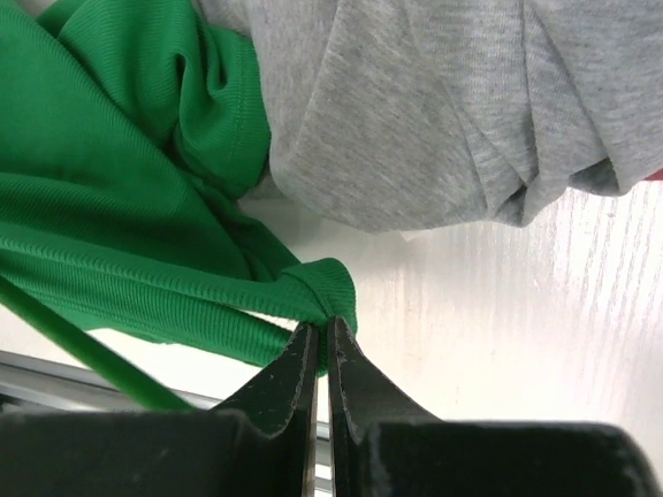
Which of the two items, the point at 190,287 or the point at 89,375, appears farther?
the point at 89,375

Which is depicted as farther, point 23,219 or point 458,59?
point 23,219

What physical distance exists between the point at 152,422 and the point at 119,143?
0.210m

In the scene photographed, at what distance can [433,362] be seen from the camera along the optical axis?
9.07 inches

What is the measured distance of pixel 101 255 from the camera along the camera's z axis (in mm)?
150

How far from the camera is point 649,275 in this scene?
0.188 m

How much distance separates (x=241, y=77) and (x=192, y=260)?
82 mm

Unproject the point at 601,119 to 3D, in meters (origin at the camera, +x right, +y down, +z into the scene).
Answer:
(0.074, -0.035, 0.123)

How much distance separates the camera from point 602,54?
114 mm

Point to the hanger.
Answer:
[73,336]

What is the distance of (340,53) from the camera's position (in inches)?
6.11

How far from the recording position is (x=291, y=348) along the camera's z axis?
0.110 meters

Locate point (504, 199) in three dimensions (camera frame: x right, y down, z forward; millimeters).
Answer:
(62, -17, 160)

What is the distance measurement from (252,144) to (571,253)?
0.488 feet

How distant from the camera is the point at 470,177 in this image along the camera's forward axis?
16.6 cm

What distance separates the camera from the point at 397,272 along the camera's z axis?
0.740 ft

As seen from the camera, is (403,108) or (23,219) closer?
(403,108)

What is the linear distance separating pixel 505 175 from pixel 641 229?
0.079m
